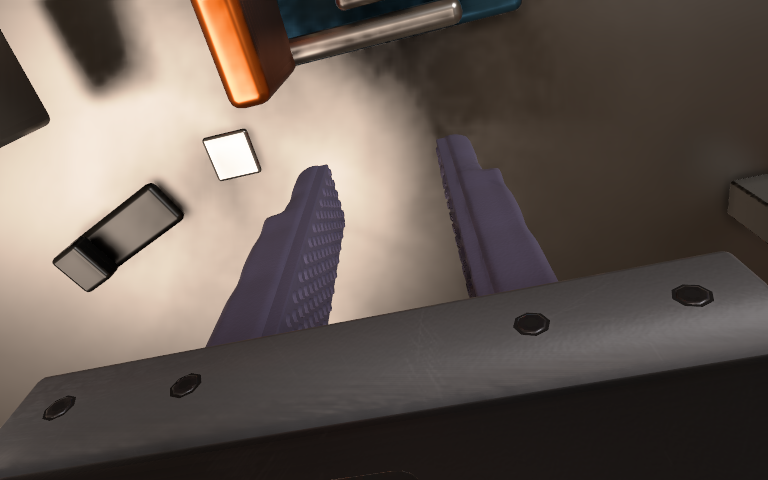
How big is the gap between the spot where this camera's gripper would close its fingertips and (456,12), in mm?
70

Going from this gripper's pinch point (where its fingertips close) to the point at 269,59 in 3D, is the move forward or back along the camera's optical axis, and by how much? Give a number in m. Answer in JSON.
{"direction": "back", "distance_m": 0.019}

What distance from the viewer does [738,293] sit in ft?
0.210

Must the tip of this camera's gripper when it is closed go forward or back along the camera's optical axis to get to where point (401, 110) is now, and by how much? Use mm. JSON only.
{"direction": "forward", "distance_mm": 84}

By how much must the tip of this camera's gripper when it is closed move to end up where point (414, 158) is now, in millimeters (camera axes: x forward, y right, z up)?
(97, 15, 24)

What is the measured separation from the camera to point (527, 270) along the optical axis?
9.6 centimetres

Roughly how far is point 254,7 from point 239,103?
3.1 cm

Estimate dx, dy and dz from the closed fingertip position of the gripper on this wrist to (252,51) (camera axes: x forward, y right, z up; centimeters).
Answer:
(-3.3, -4.1, 3.5)

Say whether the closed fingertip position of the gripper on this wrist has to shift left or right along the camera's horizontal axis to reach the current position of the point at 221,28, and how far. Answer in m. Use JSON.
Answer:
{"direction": "left", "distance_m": 0.049}

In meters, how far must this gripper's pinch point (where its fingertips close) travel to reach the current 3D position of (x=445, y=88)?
0.102

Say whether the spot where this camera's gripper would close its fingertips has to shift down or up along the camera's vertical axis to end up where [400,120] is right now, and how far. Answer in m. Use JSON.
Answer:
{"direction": "up", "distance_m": 0.043}

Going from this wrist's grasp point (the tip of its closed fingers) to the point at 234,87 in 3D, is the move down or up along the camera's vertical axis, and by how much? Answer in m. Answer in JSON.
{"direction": "up", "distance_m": 0.026}

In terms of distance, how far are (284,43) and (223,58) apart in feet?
0.145

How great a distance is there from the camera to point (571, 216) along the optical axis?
298 millimetres

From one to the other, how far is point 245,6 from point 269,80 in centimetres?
2.2

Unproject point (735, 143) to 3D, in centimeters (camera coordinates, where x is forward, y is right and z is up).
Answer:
(27.5, 19.2, 5.3)

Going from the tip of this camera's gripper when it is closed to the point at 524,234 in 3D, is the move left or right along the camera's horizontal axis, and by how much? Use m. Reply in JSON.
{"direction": "right", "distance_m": 0.028}

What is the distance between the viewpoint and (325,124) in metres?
0.273

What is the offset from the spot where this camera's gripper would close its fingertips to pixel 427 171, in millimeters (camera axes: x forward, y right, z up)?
(101, 23, 17)

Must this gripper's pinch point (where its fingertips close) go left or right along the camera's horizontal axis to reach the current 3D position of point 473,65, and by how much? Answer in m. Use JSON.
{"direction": "right", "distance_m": 0.044}
